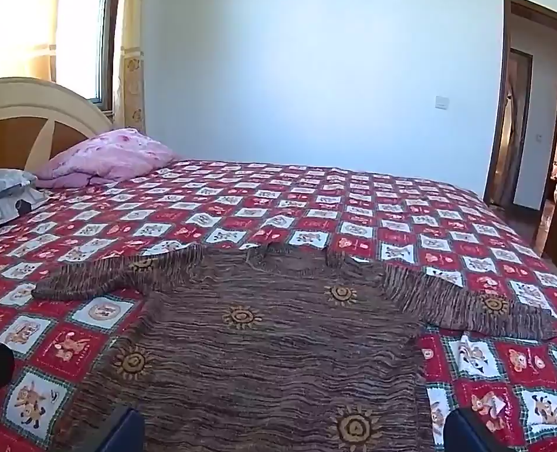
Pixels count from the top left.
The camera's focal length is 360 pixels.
Operator: I'd like to know how much farther the point at (464, 130) is than the point at (34, 252) from where the camera is. [cm]
Robot: 160.3cm.
Operator: Report the depth value at the point at (334, 195). [cm]
Robot: 116.5cm.
Operator: the camera and the point at (431, 30) less than 100cm apart? Reply YES or NO.
Robot: NO.
Operator: Judging by depth only, is the point at (359, 118) nearer to the viewer than the point at (158, 415)? Reply YES or NO.
Robot: NO.
Operator: Looking at this photo, what's the depth of the point at (325, 336)? [cm]
Robot: 43.8cm.
